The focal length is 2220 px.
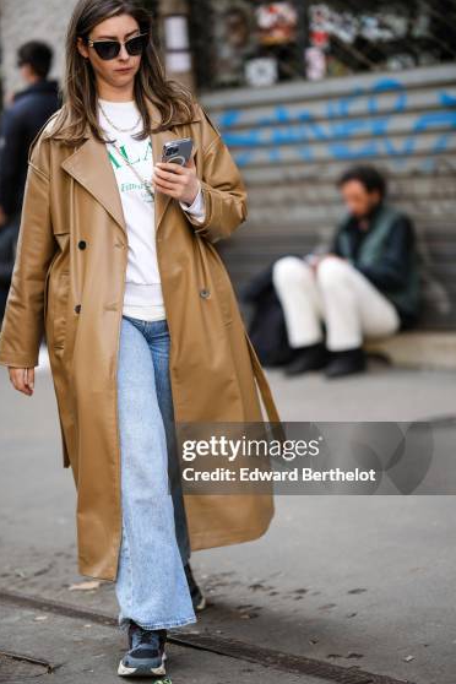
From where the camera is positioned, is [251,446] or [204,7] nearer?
[251,446]

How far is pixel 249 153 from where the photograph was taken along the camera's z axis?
607 inches

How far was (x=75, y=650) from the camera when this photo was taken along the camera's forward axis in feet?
23.1

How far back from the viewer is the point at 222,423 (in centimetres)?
684

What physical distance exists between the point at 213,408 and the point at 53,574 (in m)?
1.97

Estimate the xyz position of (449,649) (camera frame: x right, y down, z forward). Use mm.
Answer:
(655, 909, 6570)

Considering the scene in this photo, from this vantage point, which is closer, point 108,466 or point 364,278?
point 108,466

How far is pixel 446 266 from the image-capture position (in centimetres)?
1396

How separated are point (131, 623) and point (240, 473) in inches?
23.1

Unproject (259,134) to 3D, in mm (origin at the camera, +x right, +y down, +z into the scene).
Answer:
(216, -1435, 15303)

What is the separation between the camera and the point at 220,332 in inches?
268

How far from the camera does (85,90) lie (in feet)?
22.0

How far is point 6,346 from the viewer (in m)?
6.89

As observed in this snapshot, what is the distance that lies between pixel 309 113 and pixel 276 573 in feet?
23.3

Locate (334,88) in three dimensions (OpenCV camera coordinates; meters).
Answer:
(0.70, -1.67, 14.63)

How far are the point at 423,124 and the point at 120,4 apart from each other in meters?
7.55

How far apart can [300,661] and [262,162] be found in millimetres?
8977

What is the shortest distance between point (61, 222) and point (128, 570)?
107 centimetres

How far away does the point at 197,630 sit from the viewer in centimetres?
726

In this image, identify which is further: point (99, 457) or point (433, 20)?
point (433, 20)

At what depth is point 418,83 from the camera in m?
13.9
